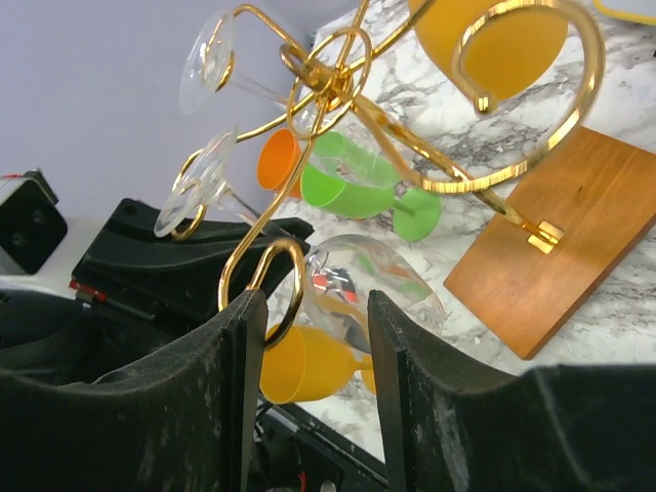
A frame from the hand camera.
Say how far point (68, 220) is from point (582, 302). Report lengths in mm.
416
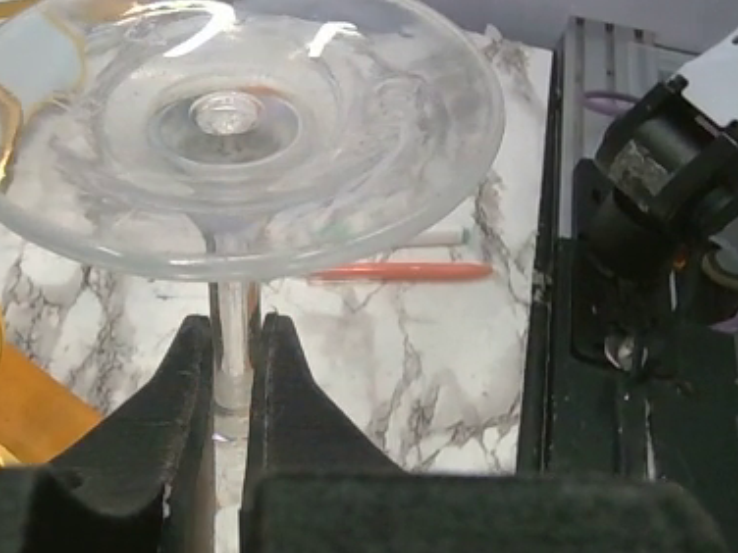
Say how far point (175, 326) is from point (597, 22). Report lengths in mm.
544
